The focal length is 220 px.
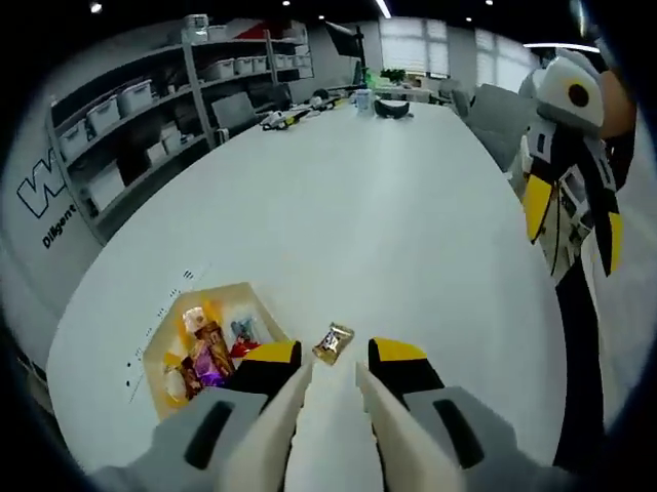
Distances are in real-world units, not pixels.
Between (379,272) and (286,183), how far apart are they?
314mm

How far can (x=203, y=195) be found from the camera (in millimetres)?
517

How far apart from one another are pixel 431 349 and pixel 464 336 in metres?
0.044

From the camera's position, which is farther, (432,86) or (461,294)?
(432,86)

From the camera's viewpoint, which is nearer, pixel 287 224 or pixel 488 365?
pixel 488 365

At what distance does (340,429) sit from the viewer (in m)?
0.149

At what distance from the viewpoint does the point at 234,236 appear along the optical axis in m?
0.366

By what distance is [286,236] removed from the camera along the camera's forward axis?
34.9 cm

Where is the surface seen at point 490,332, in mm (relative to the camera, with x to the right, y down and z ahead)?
(186, 103, 190)

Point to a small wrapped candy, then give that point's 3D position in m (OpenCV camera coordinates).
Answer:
(333, 343), at (0.000, 0.103, 0.211)

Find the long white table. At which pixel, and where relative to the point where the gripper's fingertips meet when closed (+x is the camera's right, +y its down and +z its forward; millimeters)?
(370, 205), offset (70, -122, 258)

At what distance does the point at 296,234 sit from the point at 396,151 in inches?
16.00

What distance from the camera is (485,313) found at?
0.209 m

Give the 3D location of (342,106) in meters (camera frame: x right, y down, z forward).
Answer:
(0.064, -0.924, 1.224)

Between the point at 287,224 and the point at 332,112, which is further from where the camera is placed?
the point at 332,112

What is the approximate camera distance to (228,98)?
1763mm

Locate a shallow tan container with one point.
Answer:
(161, 351)

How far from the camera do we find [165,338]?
0.206 metres

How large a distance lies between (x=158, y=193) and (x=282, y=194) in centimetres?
62.5

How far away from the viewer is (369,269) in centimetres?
28.4
